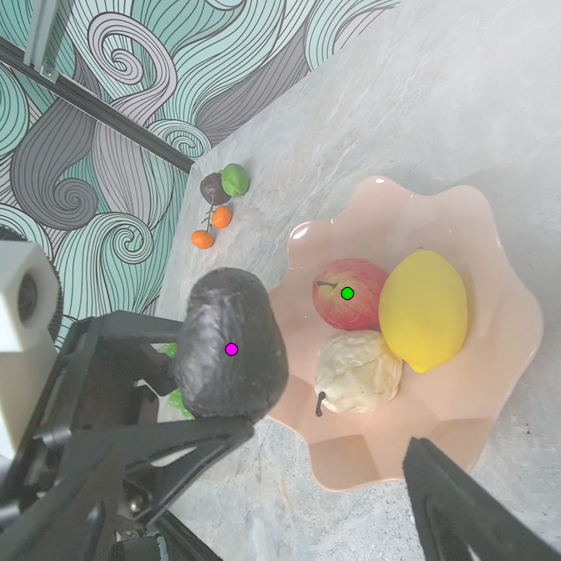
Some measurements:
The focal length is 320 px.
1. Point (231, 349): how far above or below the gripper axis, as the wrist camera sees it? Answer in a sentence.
Nudge it 0.1 cm up.
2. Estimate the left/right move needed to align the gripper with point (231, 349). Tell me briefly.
1.1 cm to the left, approximately.
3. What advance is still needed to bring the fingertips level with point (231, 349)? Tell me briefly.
Point (231, 349): 4.5 cm.
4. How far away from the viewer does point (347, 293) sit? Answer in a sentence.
The camera is 27.4 cm from point (347, 293).
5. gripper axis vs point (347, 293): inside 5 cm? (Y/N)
N
